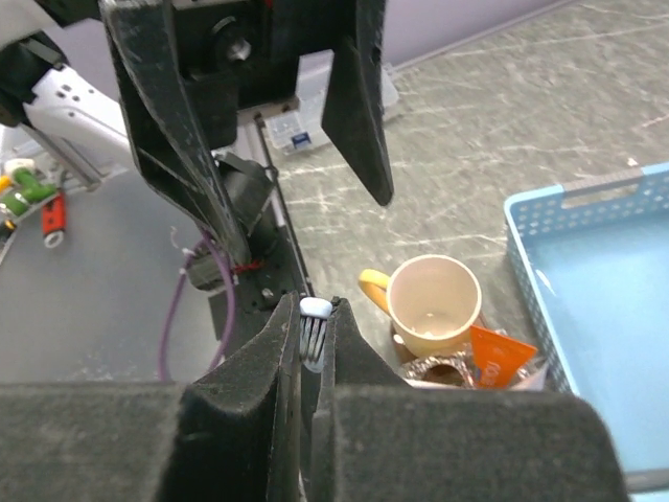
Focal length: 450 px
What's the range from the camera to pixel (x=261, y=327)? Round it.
About 22in.

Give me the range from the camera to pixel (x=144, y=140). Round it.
About 9in.

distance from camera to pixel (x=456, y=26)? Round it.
About 31in.

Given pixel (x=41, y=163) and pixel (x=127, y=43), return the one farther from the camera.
Pixel (x=41, y=163).

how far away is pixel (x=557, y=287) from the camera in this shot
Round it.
About 20in.

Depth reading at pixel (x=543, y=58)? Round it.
About 27in.

